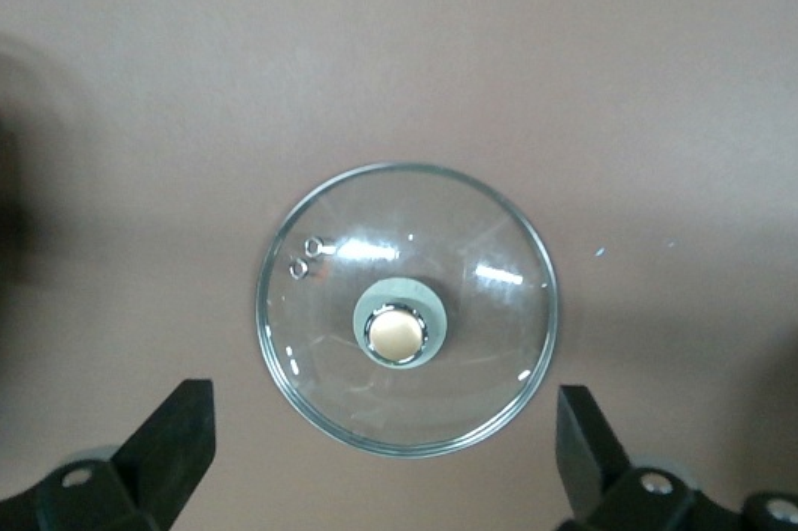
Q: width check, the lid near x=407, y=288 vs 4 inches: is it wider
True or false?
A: True.
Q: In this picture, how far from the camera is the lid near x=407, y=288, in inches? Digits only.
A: 17.2
